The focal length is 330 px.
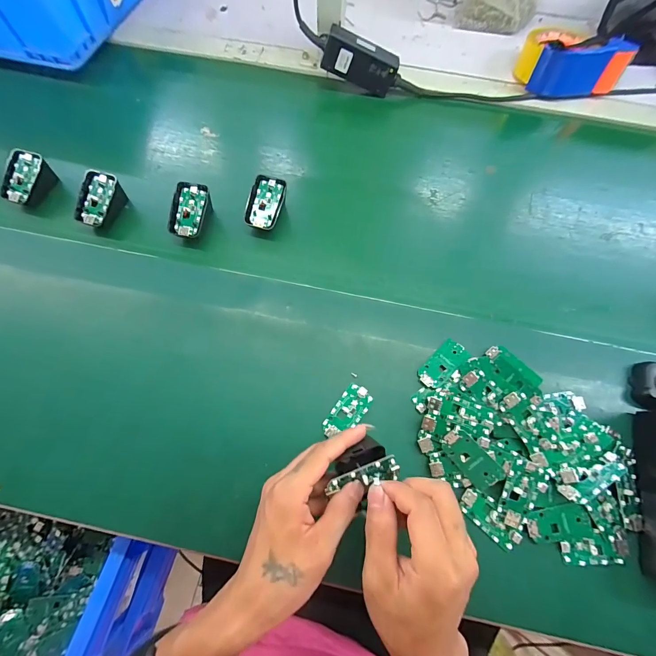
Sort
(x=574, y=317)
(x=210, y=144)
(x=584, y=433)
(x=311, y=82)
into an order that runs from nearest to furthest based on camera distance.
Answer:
(x=584, y=433) → (x=574, y=317) → (x=210, y=144) → (x=311, y=82)

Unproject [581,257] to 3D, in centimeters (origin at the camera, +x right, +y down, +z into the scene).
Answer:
(34.2, -9.5, 44.6)

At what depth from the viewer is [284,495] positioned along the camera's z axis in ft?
0.788

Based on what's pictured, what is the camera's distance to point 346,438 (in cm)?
26.8

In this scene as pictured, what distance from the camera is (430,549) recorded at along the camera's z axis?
212 millimetres

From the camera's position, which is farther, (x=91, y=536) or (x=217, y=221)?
(x=91, y=536)

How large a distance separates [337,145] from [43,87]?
1.827 feet

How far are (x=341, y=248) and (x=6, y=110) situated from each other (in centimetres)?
69.6

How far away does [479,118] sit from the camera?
0.590 meters

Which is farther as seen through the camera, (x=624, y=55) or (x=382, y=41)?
(x=382, y=41)

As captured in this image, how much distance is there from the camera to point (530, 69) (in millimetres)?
533

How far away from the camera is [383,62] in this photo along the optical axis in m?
0.507

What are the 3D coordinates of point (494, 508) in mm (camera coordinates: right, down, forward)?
(167, 181, 331)

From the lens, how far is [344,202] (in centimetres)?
71.6

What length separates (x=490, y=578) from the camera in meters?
0.316

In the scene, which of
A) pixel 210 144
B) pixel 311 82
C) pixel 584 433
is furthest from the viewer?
pixel 311 82

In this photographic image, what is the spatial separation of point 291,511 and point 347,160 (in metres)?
0.647

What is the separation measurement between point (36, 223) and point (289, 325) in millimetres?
407

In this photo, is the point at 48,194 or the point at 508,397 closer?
the point at 508,397

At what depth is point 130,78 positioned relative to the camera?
0.623 m

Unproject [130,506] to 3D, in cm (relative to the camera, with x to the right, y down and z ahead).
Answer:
(-20.4, 18.5, 34.1)

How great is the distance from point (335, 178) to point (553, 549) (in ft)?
2.223

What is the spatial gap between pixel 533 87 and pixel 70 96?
0.838 m
